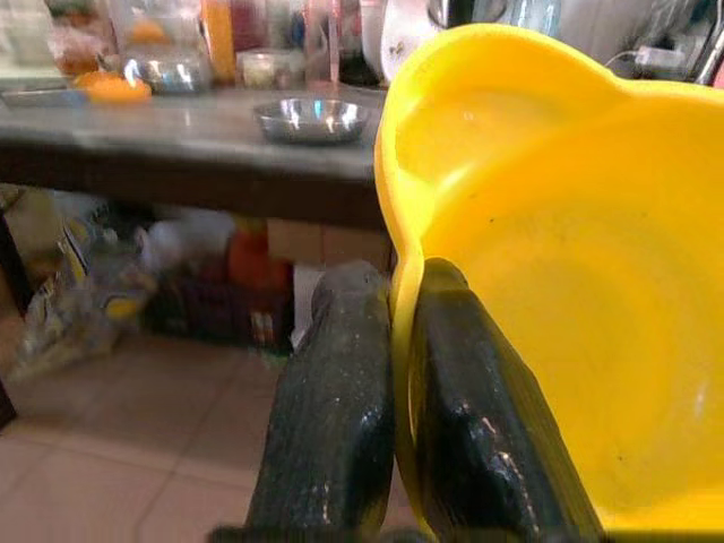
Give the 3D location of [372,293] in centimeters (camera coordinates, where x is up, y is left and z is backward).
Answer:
(-0.5, -0.2, -7.5)

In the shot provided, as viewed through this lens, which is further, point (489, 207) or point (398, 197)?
point (489, 207)

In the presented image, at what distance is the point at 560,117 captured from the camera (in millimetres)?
114

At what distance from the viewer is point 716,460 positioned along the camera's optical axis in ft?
0.381

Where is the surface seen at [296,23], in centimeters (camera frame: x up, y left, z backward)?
(54.2, 14.6, -103.0)

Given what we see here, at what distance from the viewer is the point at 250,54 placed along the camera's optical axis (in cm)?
88.7

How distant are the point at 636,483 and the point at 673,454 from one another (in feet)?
0.043

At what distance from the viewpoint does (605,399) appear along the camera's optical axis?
0.124m

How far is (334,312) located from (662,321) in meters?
0.105

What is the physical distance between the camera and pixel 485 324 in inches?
2.67

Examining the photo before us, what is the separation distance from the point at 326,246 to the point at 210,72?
43.7cm

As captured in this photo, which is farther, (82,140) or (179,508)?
(179,508)

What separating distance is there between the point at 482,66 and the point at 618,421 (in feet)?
0.325

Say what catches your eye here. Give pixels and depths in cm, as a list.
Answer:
- yellow bowl [544,249]: 12.8 cm

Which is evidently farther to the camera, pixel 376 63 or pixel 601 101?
pixel 376 63

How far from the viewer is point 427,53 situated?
9.1 centimetres

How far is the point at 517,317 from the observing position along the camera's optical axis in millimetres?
124

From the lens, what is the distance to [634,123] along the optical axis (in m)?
0.112
